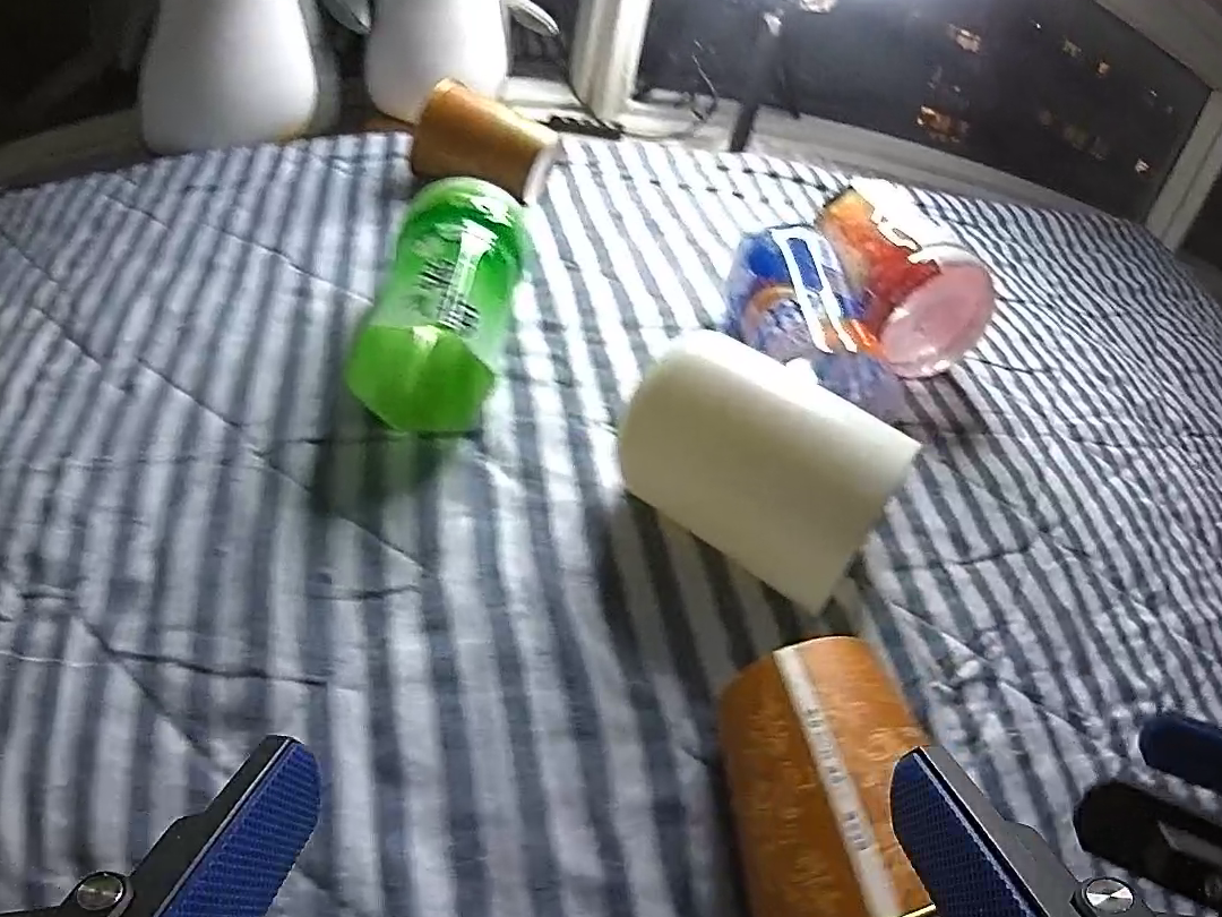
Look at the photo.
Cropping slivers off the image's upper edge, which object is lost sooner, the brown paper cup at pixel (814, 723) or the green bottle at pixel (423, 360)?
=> the green bottle
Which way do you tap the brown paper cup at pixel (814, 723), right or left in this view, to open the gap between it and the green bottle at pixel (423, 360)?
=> right
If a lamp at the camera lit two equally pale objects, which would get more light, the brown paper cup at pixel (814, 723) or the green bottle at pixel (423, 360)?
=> the brown paper cup
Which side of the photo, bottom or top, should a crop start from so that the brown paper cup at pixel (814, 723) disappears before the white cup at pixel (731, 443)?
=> bottom
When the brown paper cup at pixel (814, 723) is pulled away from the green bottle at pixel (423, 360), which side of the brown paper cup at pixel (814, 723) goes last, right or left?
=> left
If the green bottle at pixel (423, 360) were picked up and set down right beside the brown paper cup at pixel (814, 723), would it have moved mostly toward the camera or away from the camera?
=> toward the camera
